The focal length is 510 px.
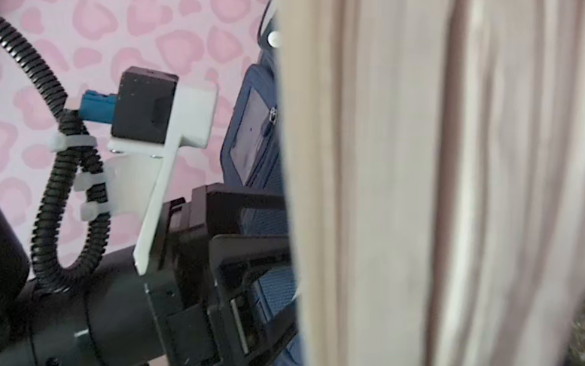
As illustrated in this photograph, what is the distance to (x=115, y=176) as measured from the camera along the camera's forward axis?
271mm

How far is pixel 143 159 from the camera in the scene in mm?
268

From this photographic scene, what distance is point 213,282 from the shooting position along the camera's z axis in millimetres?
266

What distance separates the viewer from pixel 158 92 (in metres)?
0.26

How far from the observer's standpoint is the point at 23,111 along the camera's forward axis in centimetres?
81.9

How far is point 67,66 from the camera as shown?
0.84m

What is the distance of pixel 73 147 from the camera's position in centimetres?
26.1

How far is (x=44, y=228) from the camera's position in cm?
27.3
